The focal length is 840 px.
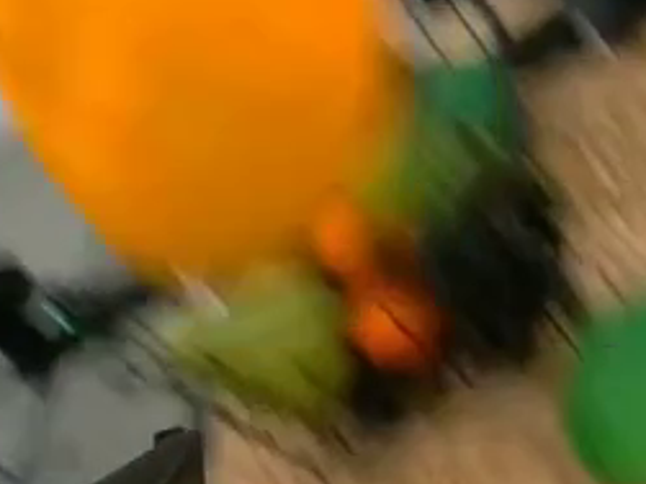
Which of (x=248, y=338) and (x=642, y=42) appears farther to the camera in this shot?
(x=642, y=42)

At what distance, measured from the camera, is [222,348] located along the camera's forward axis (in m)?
0.39

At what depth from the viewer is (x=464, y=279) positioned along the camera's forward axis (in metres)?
0.35

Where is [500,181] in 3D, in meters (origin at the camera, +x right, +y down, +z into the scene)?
(0.075, -0.025, 0.352)

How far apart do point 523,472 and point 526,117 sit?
0.27 metres

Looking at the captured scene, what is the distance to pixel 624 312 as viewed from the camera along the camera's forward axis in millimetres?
307

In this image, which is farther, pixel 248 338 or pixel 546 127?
pixel 546 127

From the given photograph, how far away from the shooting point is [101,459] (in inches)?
94.43

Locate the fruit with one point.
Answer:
(155,32)

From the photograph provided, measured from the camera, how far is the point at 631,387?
0.29 metres

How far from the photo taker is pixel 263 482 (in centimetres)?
46.9

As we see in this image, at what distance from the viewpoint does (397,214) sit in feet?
1.17

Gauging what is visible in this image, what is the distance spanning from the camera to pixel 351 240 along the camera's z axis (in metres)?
0.37

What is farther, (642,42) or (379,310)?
(642,42)

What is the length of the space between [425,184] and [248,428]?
8.67 inches

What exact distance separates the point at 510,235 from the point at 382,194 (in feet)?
0.19

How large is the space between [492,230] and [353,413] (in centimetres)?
14.9

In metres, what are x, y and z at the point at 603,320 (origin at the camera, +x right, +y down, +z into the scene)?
(0.107, 0.030, 0.311)
